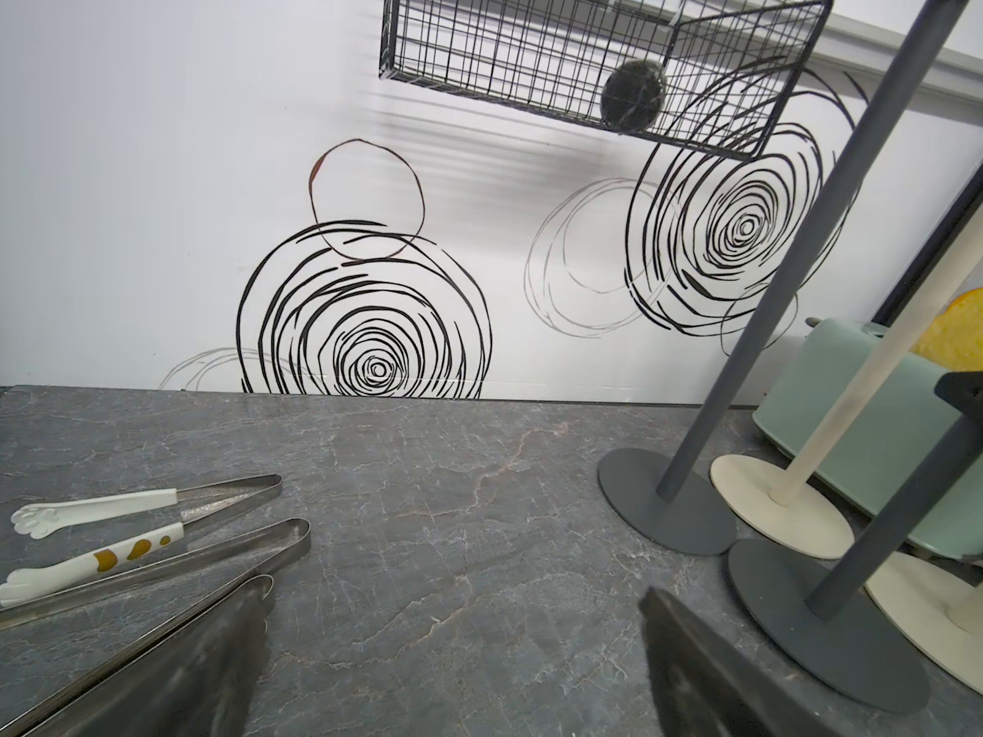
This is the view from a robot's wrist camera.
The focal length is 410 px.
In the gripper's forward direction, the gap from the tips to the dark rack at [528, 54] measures forty-one centimetres.
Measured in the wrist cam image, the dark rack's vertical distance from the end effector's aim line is sixteen centimetres up.
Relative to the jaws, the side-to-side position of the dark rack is eight centimetres to the right.
